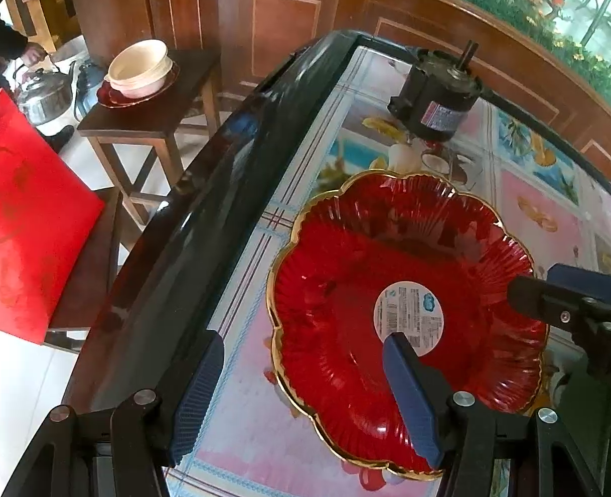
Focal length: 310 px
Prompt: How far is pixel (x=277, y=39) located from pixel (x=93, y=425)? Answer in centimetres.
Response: 113.2 cm

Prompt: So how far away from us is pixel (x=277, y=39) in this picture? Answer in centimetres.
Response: 89.0 cm

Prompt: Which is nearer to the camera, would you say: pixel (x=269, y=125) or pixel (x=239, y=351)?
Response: pixel (x=239, y=351)

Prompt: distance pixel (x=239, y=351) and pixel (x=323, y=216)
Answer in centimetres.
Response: 7.9 cm

